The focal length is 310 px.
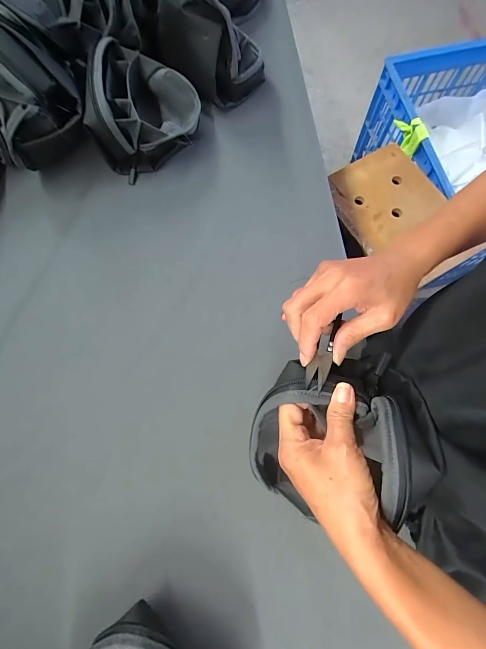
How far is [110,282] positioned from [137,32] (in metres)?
0.408

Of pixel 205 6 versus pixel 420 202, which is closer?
pixel 205 6

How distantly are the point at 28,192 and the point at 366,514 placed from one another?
635mm

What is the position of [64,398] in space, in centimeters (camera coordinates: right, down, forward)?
(-29.1, 12.1, 50.4)

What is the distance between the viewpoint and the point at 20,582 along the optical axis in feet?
1.232

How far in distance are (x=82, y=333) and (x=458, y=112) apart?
141.9cm

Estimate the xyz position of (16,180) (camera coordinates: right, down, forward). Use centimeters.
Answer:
(-38.2, -24.2, 52.0)

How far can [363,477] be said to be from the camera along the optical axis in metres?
0.211

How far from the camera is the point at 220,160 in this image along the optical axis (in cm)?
52.2

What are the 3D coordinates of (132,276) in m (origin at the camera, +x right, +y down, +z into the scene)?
(-0.189, -0.083, 0.532)

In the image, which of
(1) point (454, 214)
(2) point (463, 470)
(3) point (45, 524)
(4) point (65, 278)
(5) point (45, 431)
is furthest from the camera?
(4) point (65, 278)

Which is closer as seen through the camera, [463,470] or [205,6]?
[463,470]

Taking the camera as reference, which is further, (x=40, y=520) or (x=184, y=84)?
(x=184, y=84)

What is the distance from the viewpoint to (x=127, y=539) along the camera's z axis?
40.8cm

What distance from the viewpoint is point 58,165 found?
1.604ft

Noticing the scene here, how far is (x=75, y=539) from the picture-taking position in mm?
403

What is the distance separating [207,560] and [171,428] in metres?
0.192

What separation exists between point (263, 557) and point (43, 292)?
0.523 metres

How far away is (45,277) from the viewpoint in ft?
1.712

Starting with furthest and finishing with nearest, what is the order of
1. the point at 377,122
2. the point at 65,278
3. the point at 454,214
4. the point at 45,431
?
the point at 377,122 → the point at 65,278 → the point at 45,431 → the point at 454,214

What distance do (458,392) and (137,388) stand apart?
0.467 metres

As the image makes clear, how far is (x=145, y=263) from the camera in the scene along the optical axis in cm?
52.4

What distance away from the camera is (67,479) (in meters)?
0.447
